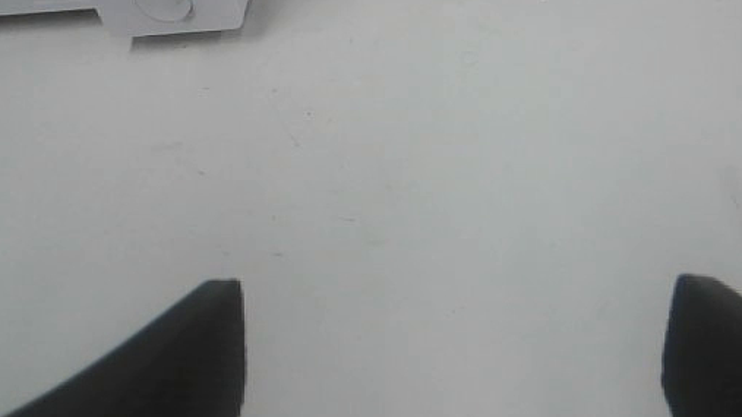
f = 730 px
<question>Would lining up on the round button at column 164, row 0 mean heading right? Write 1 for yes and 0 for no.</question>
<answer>0</answer>
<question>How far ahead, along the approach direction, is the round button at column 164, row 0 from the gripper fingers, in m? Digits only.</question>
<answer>0.397</answer>
